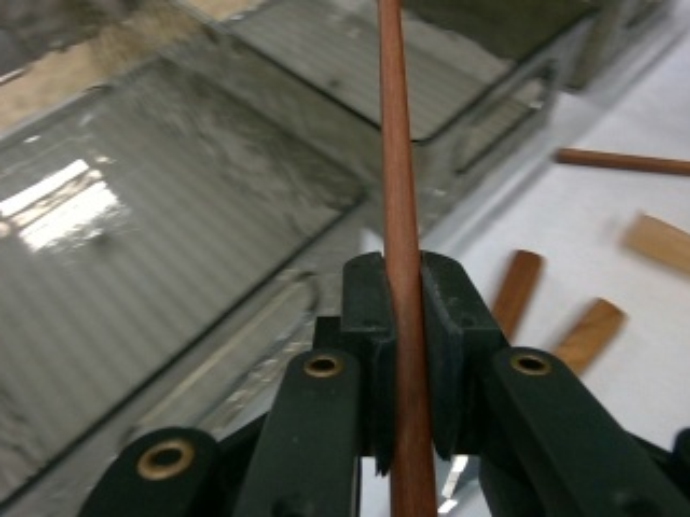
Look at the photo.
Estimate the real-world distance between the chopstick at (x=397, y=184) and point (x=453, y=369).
6.1cm
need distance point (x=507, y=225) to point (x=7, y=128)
32.3cm
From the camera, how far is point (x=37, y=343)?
22.5cm
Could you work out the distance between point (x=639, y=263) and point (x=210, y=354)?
21.7cm
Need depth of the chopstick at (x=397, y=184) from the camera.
12.3cm
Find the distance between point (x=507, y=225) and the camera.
25.5cm
